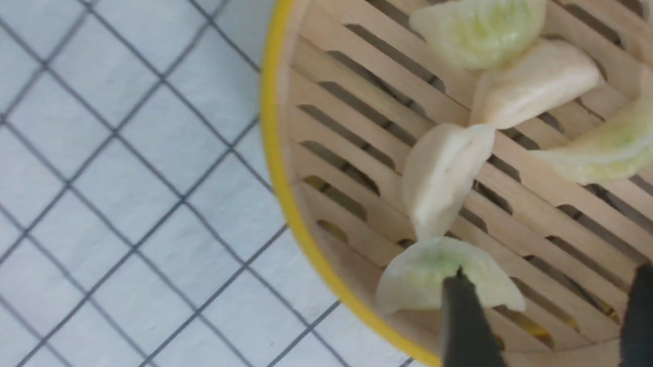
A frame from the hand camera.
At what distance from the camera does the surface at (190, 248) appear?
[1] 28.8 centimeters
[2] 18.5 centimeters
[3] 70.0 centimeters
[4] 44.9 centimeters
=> 1
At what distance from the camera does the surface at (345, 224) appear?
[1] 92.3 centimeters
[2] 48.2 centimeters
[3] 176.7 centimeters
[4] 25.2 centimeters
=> 4
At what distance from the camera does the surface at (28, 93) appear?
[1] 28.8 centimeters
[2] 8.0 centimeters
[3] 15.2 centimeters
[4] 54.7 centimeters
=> 1
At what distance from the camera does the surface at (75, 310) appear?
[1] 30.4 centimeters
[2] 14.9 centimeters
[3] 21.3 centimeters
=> 1
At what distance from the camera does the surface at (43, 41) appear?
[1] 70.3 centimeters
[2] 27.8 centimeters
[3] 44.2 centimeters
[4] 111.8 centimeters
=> 2
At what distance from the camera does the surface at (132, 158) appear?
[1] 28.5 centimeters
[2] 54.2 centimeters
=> 1
